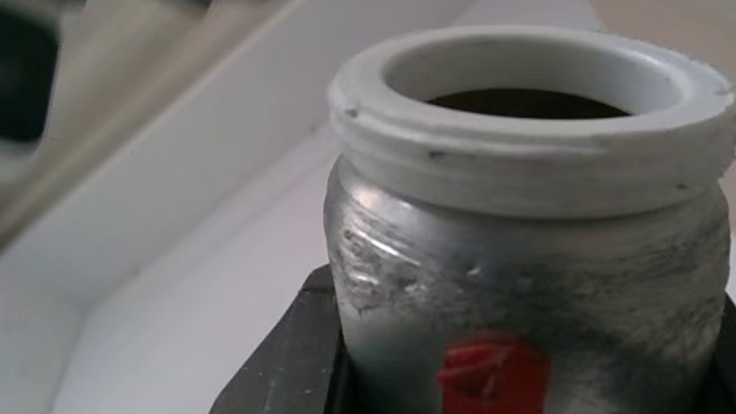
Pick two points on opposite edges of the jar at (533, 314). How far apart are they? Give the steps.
Real size ≈ 4.1 cm
Edges: (337, 307), (721, 322)
Size in pixels = √((721 - 337)² + (322 - 307)²) = 384 px
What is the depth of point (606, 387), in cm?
6.0
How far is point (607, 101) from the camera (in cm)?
6.9
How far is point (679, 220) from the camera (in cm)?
5.7
